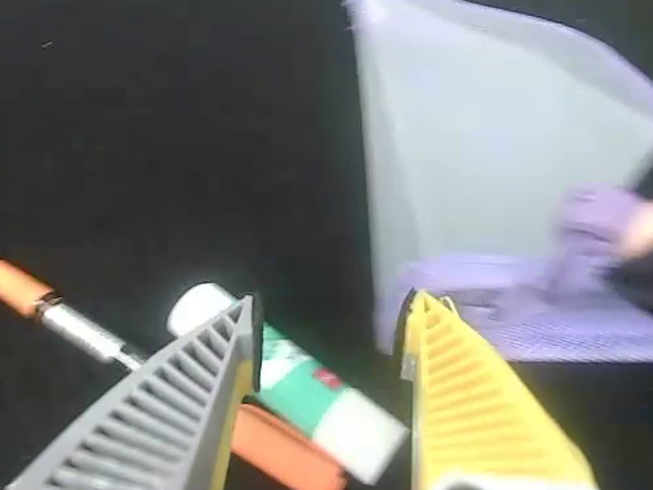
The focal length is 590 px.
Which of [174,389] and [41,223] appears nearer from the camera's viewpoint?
[174,389]

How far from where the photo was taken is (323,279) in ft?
0.774

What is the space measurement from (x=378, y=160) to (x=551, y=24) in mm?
151

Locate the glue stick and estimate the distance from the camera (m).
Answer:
(308, 398), 0.190 m

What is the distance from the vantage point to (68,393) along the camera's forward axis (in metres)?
0.203

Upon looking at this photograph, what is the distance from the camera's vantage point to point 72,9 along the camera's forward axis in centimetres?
33.2

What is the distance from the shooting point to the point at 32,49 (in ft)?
1.017

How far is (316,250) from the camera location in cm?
24.4

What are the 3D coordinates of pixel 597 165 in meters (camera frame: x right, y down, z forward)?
(0.128, -0.038, 0.283)

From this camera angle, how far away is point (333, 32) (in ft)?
1.099

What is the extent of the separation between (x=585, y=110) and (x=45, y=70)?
27.7cm

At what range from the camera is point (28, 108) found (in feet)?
0.930

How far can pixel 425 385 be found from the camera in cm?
10.5

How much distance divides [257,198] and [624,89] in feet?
0.678

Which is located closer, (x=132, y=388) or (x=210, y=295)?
(x=132, y=388)

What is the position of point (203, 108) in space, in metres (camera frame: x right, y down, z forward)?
(-0.061, -0.067, 0.291)

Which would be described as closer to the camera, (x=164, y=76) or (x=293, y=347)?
(x=293, y=347)

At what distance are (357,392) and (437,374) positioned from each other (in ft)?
0.296
